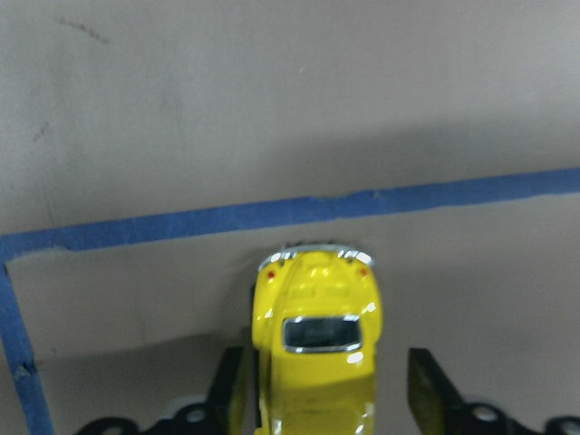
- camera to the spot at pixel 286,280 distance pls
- 15.0 cm
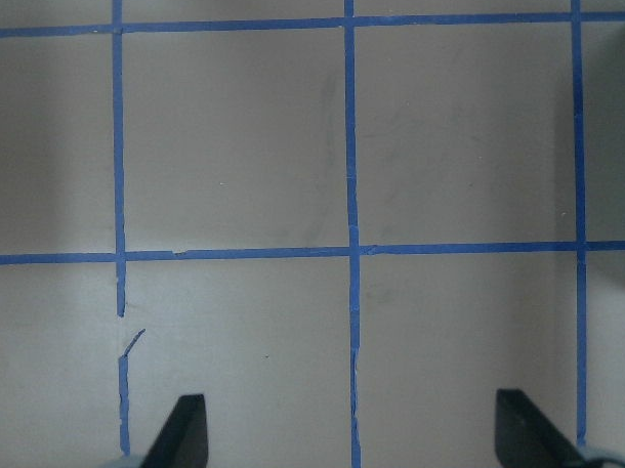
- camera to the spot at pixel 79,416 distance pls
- 51.0 cm
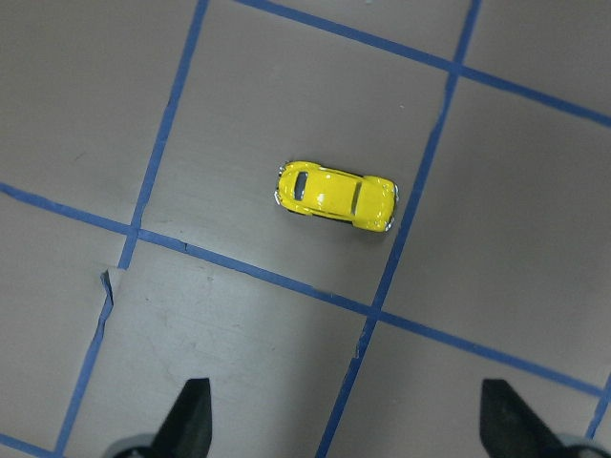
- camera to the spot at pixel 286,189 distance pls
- 39.4 cm
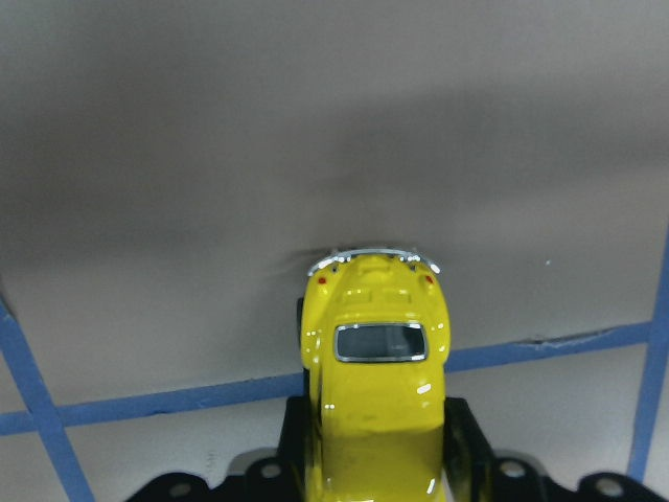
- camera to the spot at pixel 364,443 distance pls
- 13.2 cm
